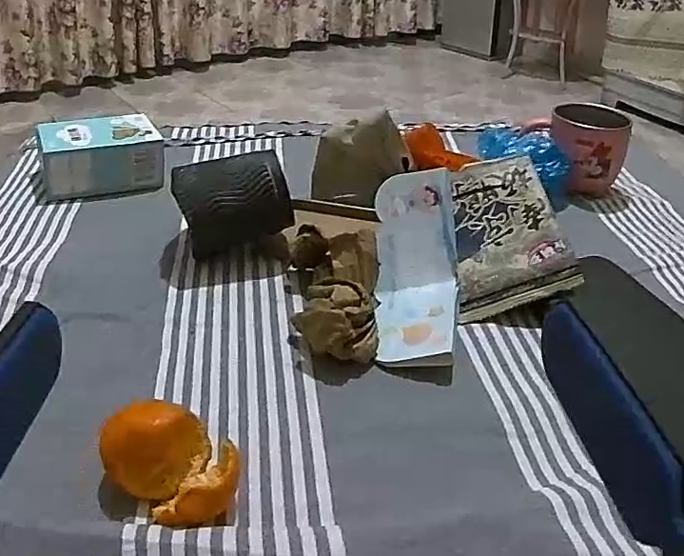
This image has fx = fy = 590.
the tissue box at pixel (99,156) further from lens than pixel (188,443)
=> yes
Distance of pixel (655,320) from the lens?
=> 33.4 centimetres
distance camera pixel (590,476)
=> 25.7 centimetres
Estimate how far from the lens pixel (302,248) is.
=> 37.3 centimetres
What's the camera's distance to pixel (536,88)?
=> 244.8 centimetres
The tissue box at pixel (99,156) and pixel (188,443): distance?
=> 30.3 centimetres
